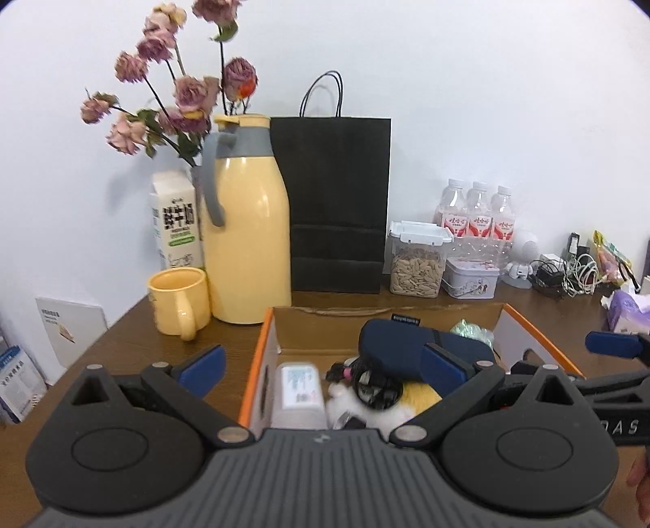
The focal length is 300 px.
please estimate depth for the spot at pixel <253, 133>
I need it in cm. It's about 39.4 centimeters away.
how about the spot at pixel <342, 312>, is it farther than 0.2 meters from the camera yes
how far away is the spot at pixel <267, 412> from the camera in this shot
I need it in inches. Somewhere near 10.4 inches.
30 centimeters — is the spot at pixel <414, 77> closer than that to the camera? no
